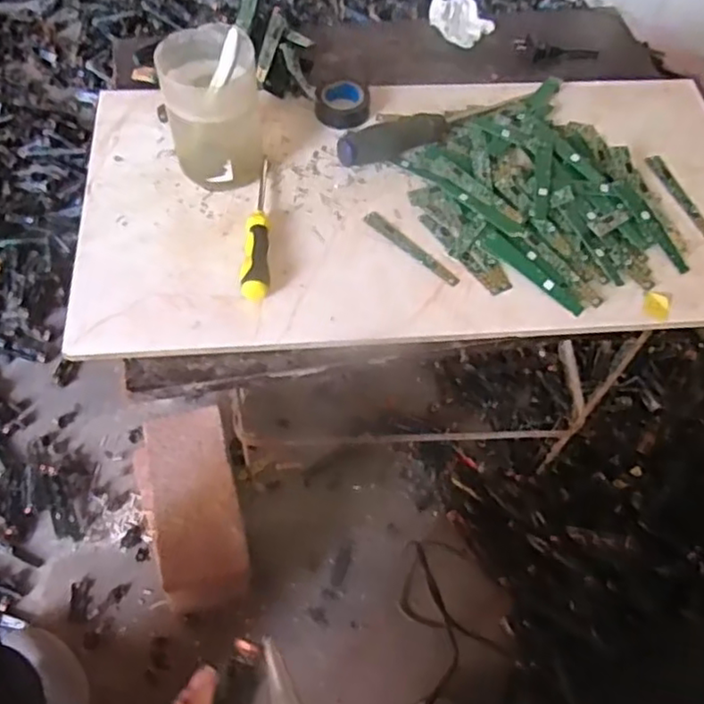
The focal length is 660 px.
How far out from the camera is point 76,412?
91.9cm

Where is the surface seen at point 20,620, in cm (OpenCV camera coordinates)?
(-39.3, 31.9, 76.8)

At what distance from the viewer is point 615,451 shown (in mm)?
880

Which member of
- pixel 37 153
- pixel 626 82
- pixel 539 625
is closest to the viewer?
pixel 626 82

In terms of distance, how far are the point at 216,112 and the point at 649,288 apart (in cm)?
36.3

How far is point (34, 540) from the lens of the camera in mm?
819

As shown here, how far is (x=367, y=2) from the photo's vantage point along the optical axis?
1.305 meters

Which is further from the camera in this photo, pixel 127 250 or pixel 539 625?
pixel 539 625

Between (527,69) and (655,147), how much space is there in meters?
0.159

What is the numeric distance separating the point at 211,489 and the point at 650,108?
615 millimetres

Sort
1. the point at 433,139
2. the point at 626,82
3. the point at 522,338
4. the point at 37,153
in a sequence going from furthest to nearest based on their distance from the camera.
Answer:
1. the point at 37,153
2. the point at 626,82
3. the point at 433,139
4. the point at 522,338

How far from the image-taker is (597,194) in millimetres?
563

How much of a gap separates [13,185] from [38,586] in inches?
25.14

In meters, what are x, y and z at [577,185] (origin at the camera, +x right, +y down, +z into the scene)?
(0.193, -0.142, 0.566)

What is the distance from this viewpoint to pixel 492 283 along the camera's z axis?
525 millimetres

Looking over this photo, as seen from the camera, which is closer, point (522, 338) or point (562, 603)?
point (522, 338)

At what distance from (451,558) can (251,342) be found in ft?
1.622

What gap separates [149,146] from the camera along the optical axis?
577 mm

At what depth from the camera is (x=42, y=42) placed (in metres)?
1.256

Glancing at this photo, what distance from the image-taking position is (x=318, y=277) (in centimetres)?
52.0

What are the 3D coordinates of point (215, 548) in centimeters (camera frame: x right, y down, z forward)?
(-15.6, 22.4, 74.0)

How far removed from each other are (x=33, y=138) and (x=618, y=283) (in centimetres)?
99.5
